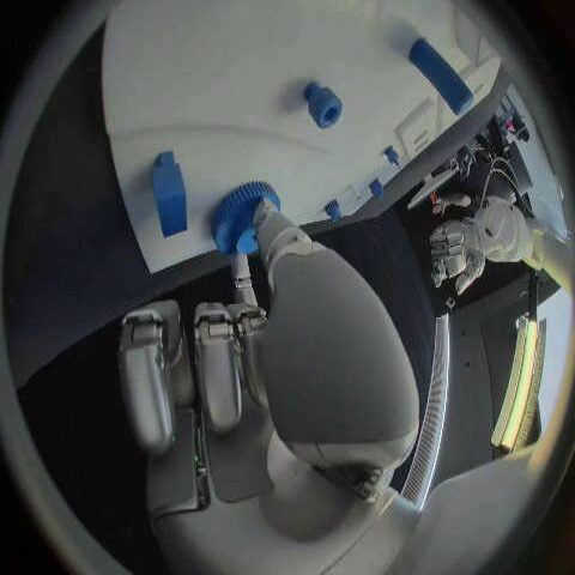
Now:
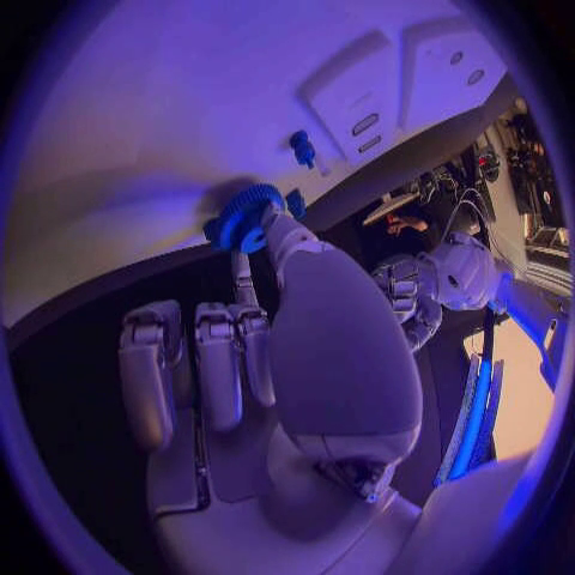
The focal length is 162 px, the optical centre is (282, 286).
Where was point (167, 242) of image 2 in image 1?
[304, 215]
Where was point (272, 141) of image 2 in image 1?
[376, 153]
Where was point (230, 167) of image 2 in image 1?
[357, 167]
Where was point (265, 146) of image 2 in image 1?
[373, 156]
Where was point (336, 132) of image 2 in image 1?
[404, 145]
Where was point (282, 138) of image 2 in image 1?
[380, 151]
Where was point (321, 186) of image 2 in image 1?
[388, 176]
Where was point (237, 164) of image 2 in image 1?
[360, 166]
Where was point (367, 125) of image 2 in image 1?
[419, 137]
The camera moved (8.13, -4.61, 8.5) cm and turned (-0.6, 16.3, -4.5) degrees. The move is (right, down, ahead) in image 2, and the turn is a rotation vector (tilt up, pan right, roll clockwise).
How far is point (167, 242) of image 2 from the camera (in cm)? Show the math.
Match in image 1: (304, 215)
Lens distortion: too large to triangulate
Depth ~ 12.3 cm
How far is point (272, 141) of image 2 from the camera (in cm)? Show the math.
Match in image 1: (376, 153)
Lens distortion: too large to triangulate
Depth ~ 8.7 cm
